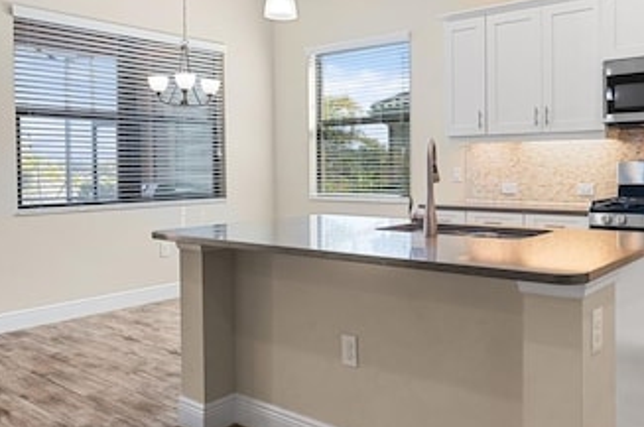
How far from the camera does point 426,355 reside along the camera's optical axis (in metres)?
2.22

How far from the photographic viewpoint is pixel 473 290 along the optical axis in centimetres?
204

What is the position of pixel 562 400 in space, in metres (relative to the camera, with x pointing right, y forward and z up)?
(0.70, 1.67, -0.54)

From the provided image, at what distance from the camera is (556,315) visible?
1.66 metres

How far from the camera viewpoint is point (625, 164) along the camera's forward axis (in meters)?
3.88

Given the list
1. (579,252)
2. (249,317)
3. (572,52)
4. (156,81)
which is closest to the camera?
(579,252)

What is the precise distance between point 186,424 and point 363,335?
1.10 metres

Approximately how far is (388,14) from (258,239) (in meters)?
3.68

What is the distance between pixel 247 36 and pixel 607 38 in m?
3.87

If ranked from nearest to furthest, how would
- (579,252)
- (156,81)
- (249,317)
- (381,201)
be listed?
(579,252) → (249,317) → (156,81) → (381,201)

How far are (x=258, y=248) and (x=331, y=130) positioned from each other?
4.07 m

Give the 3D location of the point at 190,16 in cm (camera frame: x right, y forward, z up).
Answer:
(-123, 589, 191)

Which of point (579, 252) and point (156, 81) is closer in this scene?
point (579, 252)

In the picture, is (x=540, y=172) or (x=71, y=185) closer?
(x=540, y=172)

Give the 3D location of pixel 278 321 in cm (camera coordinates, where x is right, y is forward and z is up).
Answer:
(-17, 281, -48)

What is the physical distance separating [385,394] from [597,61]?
277cm

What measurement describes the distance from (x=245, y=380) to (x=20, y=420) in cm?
116

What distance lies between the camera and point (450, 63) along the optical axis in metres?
4.65

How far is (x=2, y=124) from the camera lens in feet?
16.2

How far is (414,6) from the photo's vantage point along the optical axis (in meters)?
5.23

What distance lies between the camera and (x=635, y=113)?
3.54 m

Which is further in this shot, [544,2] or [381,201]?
[381,201]

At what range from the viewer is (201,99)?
19.9 ft
